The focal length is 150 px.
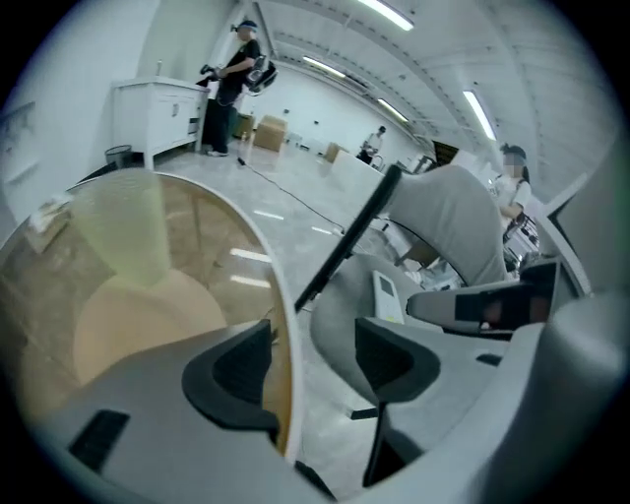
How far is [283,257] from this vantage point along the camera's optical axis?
0.84 metres

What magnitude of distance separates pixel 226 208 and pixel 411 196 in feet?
1.42

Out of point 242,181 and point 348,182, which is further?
point 348,182

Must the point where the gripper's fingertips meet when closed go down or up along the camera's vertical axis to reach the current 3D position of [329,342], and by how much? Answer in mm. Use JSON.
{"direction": "down", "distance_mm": 63}

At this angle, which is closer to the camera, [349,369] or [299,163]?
[349,369]

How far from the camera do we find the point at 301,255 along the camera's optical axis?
917 millimetres

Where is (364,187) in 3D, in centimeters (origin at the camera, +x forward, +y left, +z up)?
(238.2, -88.4, 107.5)

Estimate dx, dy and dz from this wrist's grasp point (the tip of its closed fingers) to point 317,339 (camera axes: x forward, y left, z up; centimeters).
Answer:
(6.4, 0.3, -6.2)

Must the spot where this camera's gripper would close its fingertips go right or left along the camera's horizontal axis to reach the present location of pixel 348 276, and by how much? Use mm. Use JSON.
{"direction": "right", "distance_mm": 60}

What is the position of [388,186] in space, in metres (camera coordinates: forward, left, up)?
(0.190, -0.107, 0.090)

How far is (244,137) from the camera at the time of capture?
2475 mm

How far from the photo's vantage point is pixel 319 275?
0.901ft

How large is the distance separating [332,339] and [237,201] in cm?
115.9

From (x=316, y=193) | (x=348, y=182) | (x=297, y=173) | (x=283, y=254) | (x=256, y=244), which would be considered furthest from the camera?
(x=348, y=182)

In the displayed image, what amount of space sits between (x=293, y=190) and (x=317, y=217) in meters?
0.51

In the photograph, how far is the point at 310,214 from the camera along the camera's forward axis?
1.36m

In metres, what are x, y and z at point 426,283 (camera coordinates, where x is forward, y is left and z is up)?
(1.295, -1.165, -0.354)

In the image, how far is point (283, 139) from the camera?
268.2cm

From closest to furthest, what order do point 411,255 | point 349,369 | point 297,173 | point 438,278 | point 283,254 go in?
point 349,369
point 283,254
point 411,255
point 438,278
point 297,173

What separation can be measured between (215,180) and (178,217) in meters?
1.16

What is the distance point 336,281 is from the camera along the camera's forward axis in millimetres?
258

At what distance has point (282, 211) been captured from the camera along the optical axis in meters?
1.19

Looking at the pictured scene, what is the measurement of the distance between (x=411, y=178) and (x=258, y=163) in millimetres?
2098

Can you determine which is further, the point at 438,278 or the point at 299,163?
the point at 299,163

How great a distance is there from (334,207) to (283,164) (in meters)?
1.27

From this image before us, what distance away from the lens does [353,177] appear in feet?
7.93

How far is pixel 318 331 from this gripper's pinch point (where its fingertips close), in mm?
88
